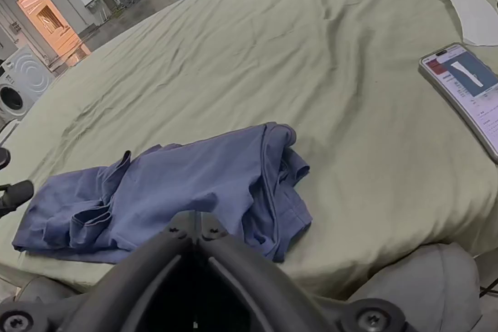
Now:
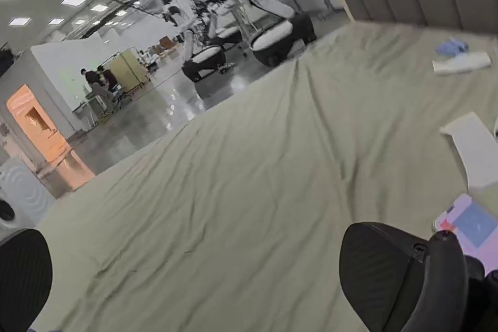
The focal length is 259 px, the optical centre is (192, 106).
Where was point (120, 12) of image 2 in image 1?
out of view
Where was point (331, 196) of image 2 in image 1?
[311, 32]
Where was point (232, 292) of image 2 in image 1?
[194, 113]
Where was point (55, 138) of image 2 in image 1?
[68, 34]
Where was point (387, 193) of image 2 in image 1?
[371, 32]
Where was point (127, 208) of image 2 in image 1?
[118, 65]
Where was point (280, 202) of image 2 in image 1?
[260, 38]
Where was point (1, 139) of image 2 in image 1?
[13, 37]
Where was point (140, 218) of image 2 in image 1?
[127, 69]
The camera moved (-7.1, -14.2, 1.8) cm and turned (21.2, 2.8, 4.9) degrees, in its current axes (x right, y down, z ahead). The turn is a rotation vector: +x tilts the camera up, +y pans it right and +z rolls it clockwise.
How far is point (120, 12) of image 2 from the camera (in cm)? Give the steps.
Same point in image 1: out of view, so can't triangulate
Depth ≈ 801.0 cm
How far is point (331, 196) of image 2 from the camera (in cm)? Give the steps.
Same point in image 1: (311, 32)
Lens distortion: too large to triangulate
Depth ≈ 38.6 cm
